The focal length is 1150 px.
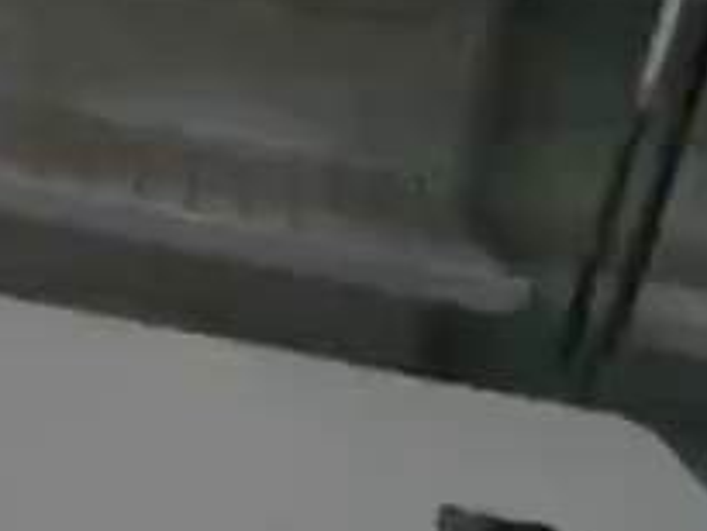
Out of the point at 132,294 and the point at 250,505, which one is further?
the point at 132,294

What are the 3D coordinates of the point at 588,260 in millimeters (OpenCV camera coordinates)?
(220, -4, 1139)

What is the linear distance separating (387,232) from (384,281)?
0.300 feet

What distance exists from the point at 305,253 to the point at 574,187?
49.6 cm

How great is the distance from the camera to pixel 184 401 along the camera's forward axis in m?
0.554

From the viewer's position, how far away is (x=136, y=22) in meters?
1.453

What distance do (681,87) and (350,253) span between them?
0.351m

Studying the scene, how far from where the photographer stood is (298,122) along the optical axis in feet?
4.965

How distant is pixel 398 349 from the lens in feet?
5.164

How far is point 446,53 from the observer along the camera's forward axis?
151.2 cm

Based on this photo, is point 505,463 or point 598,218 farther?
point 598,218

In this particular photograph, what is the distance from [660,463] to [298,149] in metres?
0.957

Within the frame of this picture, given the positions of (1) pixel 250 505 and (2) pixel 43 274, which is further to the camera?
(2) pixel 43 274

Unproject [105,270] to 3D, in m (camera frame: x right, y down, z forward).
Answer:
(-0.333, 0.007, 1.498)

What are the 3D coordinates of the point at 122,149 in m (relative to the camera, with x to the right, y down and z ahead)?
(-0.278, -0.137, 1.347)

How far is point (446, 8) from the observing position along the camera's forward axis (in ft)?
4.911

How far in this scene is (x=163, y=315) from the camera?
5.023ft

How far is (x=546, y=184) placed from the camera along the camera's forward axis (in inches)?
61.03

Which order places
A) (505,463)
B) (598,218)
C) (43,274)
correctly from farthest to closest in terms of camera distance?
(43,274)
(598,218)
(505,463)

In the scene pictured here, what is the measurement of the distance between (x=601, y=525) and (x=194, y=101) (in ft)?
3.466

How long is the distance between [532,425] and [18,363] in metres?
0.283

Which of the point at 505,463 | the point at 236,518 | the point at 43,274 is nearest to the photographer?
the point at 236,518

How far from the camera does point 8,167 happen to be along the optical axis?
117.7 cm
